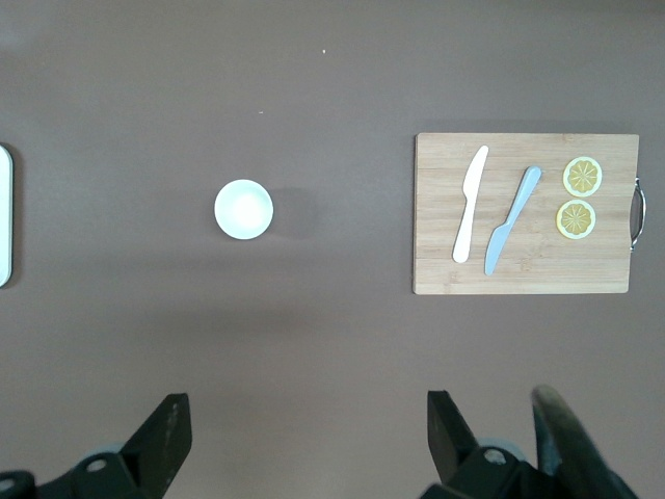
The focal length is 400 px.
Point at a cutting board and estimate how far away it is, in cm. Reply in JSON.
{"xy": [541, 262], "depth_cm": 60.2}
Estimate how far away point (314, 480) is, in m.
0.637
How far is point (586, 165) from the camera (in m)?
0.589
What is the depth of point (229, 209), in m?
0.534
